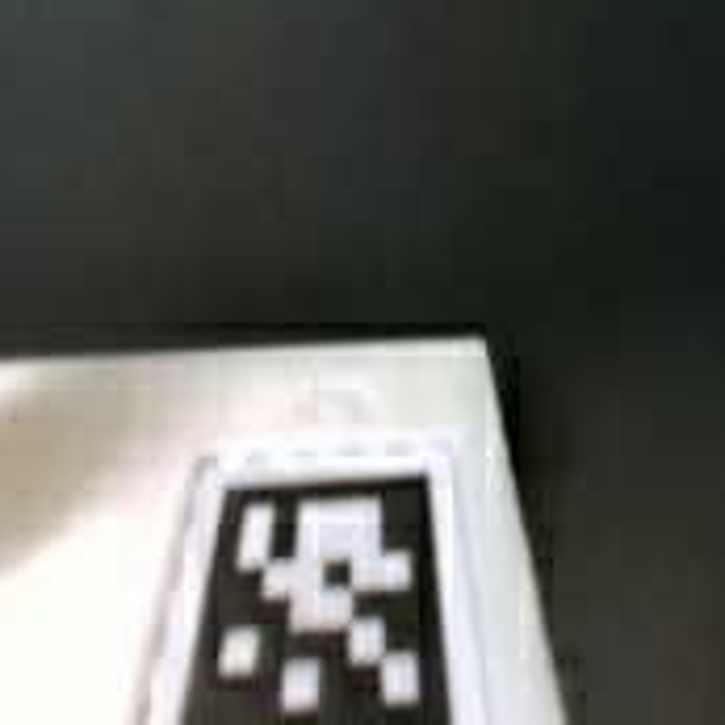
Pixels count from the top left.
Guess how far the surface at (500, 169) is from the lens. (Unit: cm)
Approx. 8.6 centimetres

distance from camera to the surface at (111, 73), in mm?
Approx. 87 millimetres

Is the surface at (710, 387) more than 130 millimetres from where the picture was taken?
No

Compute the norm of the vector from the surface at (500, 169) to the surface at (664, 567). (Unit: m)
Approx. 0.041 metres

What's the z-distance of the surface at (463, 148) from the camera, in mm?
Approx. 85 millimetres

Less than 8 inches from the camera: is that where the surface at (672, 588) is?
Yes

